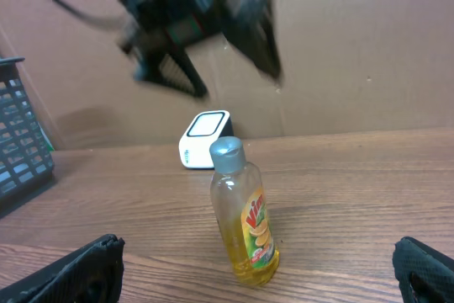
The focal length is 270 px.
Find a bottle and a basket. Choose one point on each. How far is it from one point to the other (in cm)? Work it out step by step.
Bottle: at (238, 197), depth: about 25.4 cm
Basket: at (25, 160), depth: about 57.1 cm
Gap across the image: about 48.2 cm
Depth gap = 57.1 - 25.4 = 31.7 cm
Distance = sqrt(gap across the image^2 + depth gap^2) = sqrt(48.2^2 + 31.7^2) = 57.7 cm
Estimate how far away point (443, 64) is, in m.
0.501
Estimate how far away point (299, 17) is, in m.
0.531
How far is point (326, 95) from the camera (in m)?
0.583
